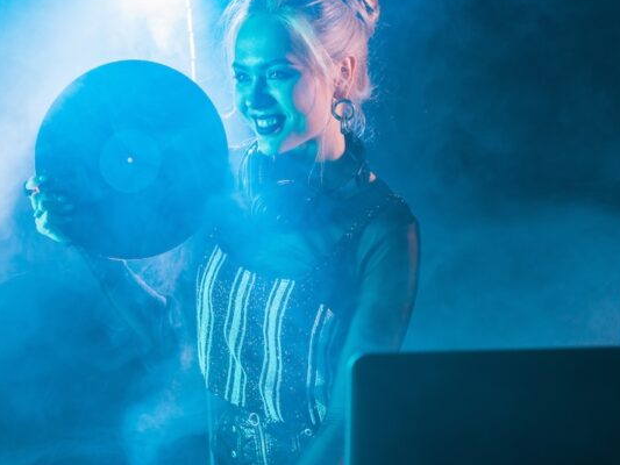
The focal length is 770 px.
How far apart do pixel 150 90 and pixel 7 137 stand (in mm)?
967

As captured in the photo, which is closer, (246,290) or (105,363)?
(246,290)

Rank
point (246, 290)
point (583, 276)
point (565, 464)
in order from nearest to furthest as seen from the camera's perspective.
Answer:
1. point (565, 464)
2. point (246, 290)
3. point (583, 276)

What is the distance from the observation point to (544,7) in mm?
2331

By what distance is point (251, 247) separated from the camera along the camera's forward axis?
1946 mm

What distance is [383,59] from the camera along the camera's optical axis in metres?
2.50

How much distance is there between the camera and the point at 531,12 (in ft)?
7.72

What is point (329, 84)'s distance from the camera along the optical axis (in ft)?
7.00

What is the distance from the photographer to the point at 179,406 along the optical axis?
2549mm

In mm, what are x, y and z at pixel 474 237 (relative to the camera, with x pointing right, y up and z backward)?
(503, -21, -2515)

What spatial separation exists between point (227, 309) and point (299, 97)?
1.87 ft

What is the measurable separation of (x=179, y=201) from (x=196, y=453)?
125cm

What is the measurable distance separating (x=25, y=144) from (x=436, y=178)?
4.29 ft

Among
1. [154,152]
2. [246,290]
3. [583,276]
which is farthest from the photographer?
[583,276]

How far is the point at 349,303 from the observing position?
1.83 meters

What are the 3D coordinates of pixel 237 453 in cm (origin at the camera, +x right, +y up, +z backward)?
(-18, -57, -196)

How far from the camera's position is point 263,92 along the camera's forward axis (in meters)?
2.01

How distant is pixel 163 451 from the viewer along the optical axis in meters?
2.55

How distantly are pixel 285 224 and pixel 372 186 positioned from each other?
23 centimetres

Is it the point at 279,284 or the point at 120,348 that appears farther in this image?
the point at 120,348

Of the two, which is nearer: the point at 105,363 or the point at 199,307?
the point at 199,307

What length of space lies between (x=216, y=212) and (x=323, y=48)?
1.97ft

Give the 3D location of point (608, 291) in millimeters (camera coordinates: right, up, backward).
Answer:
(838, -172, -2330)
